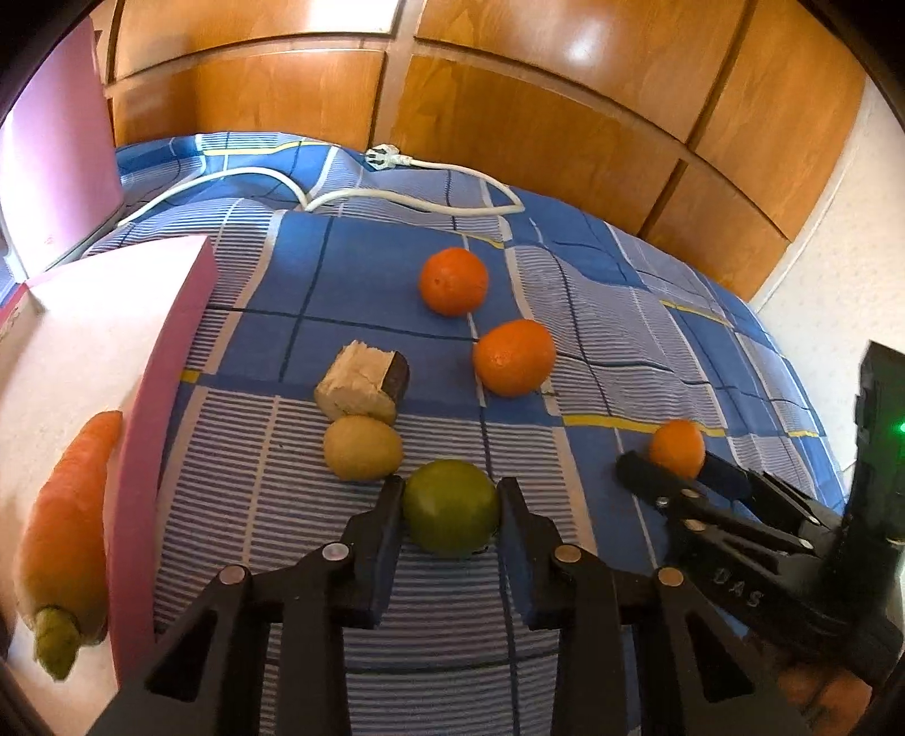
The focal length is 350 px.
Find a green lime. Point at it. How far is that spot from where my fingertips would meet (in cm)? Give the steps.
Where the fingertips would meet: pixel (448, 485), depth ≈ 13.1 cm
Green lime: pixel (451, 514), depth ≈ 9.9 cm
Forward = object depth − fingertip depth = 9.9 − 13.1 = -3.2 cm
Right of the fingertips ≈ 0.1 cm
Down from the fingertips ≈ 0.1 cm
Total distance = √(forward² + right² + down²) = √((-3.2)² + 0.1² + 0.1²) = 3.2 cm
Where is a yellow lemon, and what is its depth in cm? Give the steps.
Pixel: (362, 448)
Opposite edges: (323, 448), (403, 448)
Size in pixels = 403 − 323 = 80 px
Real size ≈ 2.8 cm
Depth = focal length × real size ÷ size in pixels = 350 × 2.8 ÷ 80 = 12.2 cm
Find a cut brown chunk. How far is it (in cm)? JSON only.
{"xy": [363, 383], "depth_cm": 12.2}
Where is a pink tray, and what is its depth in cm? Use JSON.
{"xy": [153, 431], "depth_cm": 9.3}
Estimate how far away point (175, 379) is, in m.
0.116
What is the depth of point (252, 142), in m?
0.261
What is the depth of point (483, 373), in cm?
16.0
